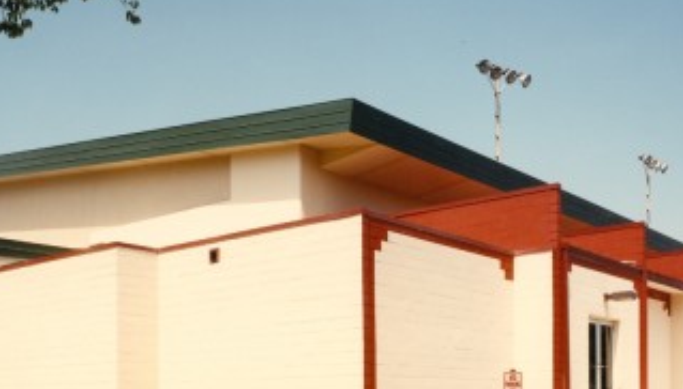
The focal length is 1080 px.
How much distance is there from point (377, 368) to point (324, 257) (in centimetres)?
246

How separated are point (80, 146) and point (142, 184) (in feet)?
7.85

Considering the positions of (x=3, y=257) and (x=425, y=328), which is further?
(x=3, y=257)

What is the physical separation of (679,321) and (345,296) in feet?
54.5

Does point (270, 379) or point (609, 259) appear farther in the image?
point (609, 259)

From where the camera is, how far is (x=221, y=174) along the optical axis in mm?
31540

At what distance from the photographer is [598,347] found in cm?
2808

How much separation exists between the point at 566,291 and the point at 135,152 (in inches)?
534

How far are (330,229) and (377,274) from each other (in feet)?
4.33

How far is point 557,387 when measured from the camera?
25.4 meters

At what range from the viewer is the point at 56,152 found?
34400 mm

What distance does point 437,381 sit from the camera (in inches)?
937

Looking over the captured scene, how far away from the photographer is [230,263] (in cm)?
2397

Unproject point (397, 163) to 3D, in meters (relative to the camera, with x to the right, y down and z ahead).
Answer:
(1.64, -0.93, 32.28)

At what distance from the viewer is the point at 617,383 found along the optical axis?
2873 centimetres

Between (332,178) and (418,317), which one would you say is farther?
(332,178)

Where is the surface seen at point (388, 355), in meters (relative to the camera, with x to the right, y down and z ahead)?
(0.94, 3.26, 22.27)

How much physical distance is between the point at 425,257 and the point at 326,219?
8.91 feet

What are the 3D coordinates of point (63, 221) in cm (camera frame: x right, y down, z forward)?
(-922, 90, 3533)

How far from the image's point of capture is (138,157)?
32.2m

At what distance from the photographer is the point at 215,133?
30.4 metres
